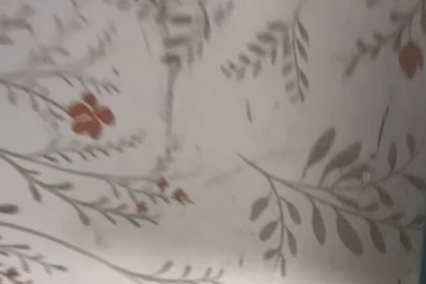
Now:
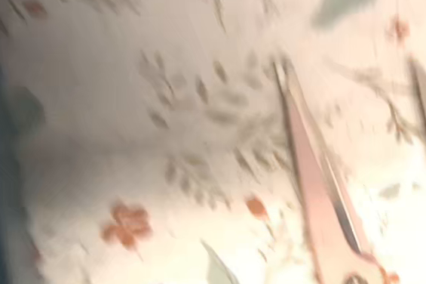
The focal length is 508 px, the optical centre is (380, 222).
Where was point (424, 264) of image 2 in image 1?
out of view
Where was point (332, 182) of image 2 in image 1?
out of view
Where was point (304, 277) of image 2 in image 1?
out of view
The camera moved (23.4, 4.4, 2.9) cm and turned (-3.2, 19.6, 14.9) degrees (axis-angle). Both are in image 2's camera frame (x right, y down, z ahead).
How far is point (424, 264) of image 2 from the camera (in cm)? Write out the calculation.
Same point in image 1: out of view, so can't triangulate
Depth ≈ 23.0 cm
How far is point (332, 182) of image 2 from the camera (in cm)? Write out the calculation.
Same point in image 1: out of view, so can't triangulate
Depth ≈ 21.2 cm
